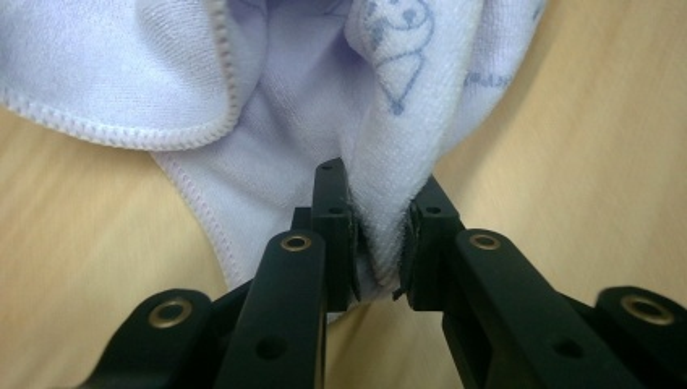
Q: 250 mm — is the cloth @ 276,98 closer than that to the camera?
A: yes
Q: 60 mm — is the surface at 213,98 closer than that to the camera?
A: no
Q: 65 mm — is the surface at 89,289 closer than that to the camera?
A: no
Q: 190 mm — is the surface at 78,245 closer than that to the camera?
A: yes
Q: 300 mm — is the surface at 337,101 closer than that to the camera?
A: yes
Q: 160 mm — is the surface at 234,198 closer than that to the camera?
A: yes
